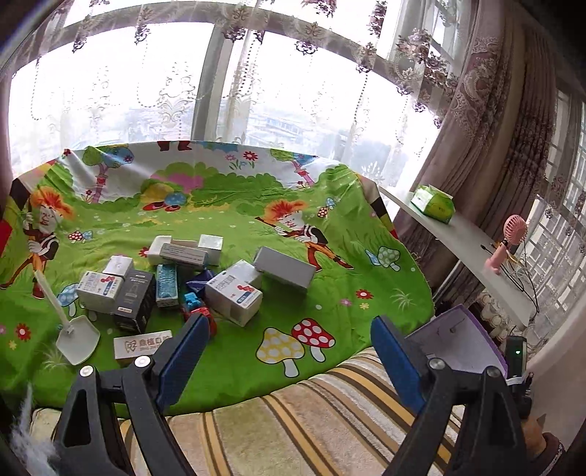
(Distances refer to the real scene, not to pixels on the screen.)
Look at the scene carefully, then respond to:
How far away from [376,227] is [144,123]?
2.281 feet

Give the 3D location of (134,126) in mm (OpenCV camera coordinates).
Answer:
(-442, -361, 457)

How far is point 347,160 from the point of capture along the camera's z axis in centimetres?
77.4

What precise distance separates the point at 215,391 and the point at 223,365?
0.036m

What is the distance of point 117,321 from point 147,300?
0.174 ft

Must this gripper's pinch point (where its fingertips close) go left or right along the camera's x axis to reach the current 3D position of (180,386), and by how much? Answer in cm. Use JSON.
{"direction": "left", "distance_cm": 4.2}

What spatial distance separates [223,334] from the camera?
0.895 feet

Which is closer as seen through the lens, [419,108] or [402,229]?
[419,108]

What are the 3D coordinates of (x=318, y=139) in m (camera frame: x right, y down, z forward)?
(0.101, -0.396, 0.712)

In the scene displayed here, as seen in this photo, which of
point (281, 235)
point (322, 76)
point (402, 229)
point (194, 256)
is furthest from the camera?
point (402, 229)

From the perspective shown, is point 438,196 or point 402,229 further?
point 402,229

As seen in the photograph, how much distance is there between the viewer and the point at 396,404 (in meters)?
0.163

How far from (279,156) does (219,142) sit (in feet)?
0.636

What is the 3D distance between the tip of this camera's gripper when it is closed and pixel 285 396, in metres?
0.125

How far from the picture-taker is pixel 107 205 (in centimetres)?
40.4

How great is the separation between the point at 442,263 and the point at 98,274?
1.557 metres

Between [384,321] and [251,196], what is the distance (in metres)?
0.534

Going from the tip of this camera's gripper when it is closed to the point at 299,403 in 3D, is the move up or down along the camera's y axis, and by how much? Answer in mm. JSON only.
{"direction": "down", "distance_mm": 106}

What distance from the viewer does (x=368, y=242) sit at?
0.510m

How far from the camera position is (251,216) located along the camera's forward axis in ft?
1.754

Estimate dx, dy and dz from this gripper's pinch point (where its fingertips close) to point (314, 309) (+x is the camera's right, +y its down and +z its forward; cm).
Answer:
(4.1, 5.5, 21.6)

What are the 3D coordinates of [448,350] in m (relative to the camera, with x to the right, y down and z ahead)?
(0.425, 0.261, 0.450)

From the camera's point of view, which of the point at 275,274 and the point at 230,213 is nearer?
the point at 275,274

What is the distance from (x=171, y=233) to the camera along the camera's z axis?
41.1 centimetres

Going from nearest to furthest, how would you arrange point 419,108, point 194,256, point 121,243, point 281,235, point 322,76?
point 194,256
point 121,243
point 281,235
point 322,76
point 419,108

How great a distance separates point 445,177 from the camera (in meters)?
0.829

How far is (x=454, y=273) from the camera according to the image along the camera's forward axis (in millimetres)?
753
